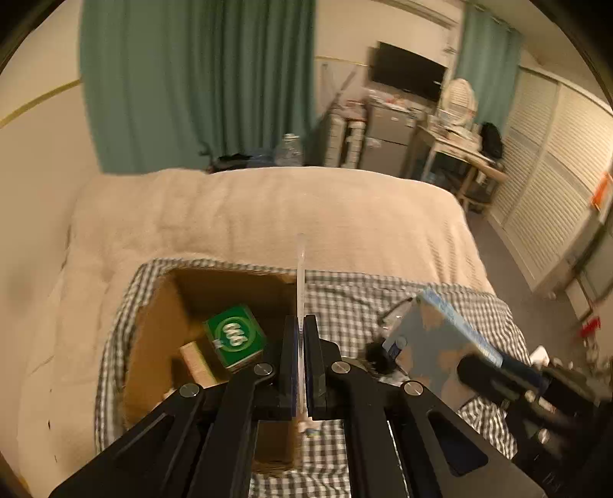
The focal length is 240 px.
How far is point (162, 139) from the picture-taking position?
1138 mm

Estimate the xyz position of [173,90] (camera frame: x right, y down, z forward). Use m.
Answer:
(-0.800, -1.107, 1.063)

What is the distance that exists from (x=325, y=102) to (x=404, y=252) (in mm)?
1920

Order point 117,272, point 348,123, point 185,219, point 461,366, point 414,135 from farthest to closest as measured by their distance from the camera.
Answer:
1. point 414,135
2. point 348,123
3. point 185,219
4. point 117,272
5. point 461,366

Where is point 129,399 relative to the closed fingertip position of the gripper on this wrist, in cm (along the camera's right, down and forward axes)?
(-21.6, 14.2, 7.6)

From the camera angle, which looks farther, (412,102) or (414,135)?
(414,135)

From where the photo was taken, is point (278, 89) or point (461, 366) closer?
point (461, 366)

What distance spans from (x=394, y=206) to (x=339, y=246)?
0.231 meters

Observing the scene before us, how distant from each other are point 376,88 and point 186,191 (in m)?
2.020

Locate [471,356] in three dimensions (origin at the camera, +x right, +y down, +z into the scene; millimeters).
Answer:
(102, 55, 102)

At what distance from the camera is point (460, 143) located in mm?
1627

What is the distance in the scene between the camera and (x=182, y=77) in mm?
1123

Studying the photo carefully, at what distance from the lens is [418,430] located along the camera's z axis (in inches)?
1.80

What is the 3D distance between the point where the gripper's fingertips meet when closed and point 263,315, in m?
0.292

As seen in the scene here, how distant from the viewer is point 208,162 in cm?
190.7

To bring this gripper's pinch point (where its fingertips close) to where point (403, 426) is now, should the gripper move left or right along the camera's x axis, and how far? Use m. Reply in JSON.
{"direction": "right", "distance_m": 0.033}

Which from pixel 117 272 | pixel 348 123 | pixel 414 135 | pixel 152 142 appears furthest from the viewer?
pixel 414 135

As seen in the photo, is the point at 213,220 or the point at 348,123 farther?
the point at 348,123

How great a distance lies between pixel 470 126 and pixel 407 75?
870mm

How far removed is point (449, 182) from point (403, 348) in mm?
2015

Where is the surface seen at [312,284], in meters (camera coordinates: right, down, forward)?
(0.032, 0.047, 0.500)

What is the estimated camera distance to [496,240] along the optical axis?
72.11 inches

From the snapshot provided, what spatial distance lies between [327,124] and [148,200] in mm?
1673

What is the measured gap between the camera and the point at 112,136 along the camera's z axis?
71.7 centimetres

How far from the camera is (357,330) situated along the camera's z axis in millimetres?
450

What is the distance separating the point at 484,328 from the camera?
441mm

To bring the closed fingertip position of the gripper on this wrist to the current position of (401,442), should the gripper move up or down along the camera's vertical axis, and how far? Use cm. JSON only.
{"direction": "down", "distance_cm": 2.0}
